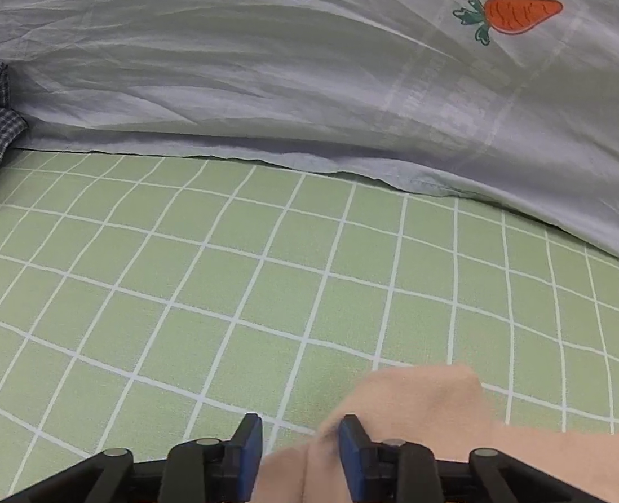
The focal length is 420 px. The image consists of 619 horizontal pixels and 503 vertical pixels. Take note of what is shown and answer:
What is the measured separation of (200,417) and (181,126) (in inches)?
8.95

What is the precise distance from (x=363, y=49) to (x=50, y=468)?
0.31 m

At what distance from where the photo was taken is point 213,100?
0.997 feet

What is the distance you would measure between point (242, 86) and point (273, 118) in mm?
35

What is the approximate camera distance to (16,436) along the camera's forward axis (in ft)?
0.52

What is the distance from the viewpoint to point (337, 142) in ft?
1.00

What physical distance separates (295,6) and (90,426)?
0.28m

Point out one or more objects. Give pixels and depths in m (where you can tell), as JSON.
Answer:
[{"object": "green checked sheet", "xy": [189, 282], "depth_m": 0.233}, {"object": "peach garment", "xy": [420, 411]}]

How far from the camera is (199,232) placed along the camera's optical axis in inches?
10.26

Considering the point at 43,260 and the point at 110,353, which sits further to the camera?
the point at 43,260

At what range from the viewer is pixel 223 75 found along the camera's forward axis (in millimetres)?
294

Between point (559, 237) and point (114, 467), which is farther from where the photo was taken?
point (559, 237)

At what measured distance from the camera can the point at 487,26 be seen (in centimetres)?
23.4

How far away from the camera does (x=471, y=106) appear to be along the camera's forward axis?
0.28 m

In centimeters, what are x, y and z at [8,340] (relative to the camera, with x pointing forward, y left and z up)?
(19.6, 17.6, -4.4)

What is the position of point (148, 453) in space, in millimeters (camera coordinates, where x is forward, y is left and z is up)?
(164, 73, -89)

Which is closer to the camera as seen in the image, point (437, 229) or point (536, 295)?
point (536, 295)

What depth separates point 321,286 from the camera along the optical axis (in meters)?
0.24
